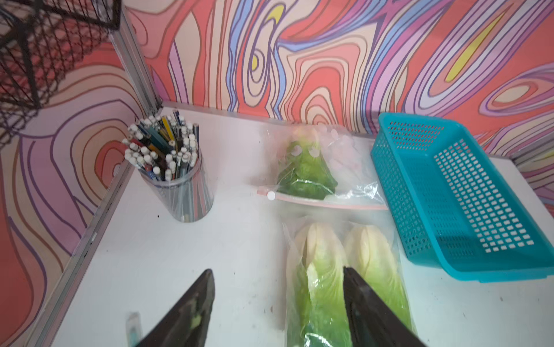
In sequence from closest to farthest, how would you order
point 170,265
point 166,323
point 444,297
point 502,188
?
1. point 166,323
2. point 170,265
3. point 444,297
4. point 502,188

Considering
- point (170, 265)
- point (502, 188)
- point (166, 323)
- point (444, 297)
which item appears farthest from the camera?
point (502, 188)

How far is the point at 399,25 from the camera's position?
0.40m

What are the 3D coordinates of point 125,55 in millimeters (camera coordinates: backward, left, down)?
(-409, 323, -228)

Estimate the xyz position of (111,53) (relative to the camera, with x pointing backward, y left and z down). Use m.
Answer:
(-0.378, 0.328, -0.215)

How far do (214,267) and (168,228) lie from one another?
0.11 metres

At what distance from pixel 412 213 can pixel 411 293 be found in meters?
0.15

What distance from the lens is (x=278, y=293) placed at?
33.9 centimetres

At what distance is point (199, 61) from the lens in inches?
17.95

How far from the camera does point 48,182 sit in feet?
0.94

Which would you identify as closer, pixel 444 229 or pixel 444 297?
pixel 444 297

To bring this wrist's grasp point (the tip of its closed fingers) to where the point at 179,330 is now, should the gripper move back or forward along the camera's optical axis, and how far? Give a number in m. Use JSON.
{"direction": "back", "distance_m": 0.033}

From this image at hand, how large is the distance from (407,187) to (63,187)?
60.6cm

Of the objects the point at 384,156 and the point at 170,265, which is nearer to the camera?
the point at 170,265

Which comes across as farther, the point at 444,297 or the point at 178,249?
the point at 444,297

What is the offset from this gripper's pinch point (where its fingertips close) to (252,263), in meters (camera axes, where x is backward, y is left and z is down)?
(-0.260, 0.048, 0.109)

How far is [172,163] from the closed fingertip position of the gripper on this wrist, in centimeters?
19.7

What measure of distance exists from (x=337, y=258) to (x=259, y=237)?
0.15m

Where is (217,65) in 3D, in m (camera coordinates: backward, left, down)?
(-0.462, 0.145, -0.234)

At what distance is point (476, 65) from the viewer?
0.45 metres

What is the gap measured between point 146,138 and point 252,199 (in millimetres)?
226

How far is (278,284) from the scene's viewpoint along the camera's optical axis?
1.133 ft

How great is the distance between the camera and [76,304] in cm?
28.7

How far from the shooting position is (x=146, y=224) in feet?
1.17

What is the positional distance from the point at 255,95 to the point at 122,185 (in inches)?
14.25

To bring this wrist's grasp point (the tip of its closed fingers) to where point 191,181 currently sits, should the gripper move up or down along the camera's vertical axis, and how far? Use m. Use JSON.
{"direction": "up", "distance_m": 0.035}

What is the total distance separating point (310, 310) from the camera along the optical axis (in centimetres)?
25.4
